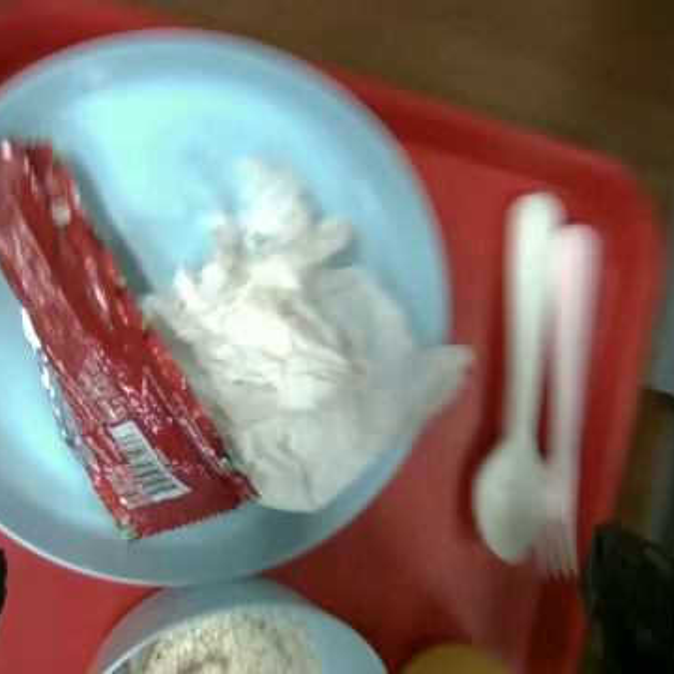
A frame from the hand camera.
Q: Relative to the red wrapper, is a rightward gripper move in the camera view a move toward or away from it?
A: away from
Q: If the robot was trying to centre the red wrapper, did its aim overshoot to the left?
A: no
